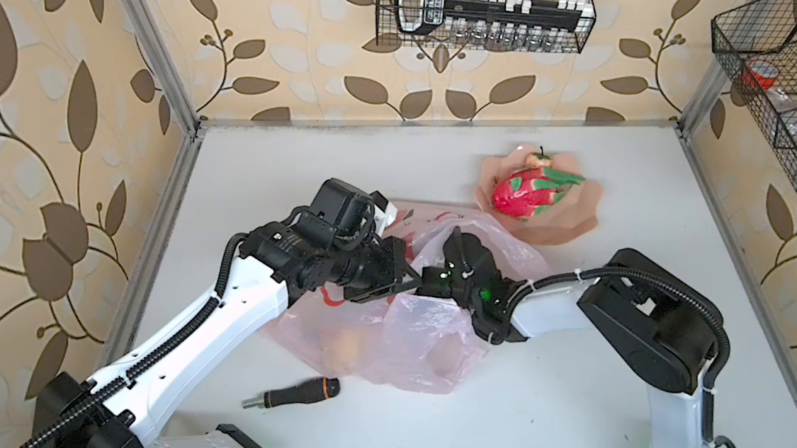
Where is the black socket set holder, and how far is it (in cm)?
(426, 3), 85.6 cm
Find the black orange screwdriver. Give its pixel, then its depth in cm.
(324, 388), 81.9 cm
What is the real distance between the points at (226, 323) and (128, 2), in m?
0.775
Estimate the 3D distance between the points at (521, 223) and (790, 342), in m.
0.519
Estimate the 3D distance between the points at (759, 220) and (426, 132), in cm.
70.1
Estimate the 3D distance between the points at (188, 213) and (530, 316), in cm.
75.9
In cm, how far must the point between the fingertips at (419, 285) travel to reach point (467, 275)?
7.8
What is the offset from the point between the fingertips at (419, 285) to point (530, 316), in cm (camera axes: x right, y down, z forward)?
14.3, 2.4, -7.7
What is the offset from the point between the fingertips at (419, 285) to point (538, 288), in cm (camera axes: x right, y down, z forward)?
15.1, -1.4, -8.5
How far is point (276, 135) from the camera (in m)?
1.220
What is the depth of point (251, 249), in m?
0.545
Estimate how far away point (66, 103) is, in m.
0.842
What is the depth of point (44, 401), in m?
0.416
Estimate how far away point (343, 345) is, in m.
0.815
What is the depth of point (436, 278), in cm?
80.5
